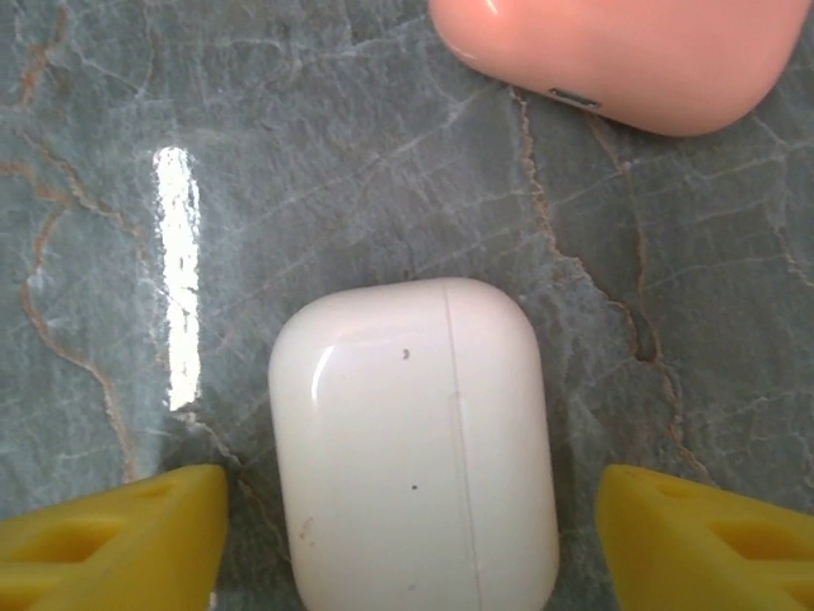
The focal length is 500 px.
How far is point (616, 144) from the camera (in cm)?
9.3
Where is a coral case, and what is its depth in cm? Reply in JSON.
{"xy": [623, 59], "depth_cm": 7.6}
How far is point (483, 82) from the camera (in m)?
0.092
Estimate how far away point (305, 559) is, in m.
0.080
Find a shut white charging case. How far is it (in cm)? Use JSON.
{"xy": [415, 447], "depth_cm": 7.6}
